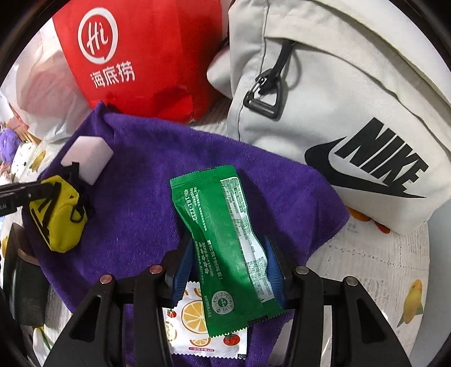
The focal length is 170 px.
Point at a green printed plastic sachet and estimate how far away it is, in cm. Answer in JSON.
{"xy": [209, 199], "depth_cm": 12.1}
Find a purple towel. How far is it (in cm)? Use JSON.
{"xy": [135, 224], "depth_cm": 14.7}
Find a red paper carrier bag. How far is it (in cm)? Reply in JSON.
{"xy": [140, 56], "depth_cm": 12.3}
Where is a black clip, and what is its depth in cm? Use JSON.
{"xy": [268, 80], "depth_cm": 10.9}
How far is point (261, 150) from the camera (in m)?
0.146
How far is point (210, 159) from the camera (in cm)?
16.5
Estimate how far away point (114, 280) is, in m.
0.061
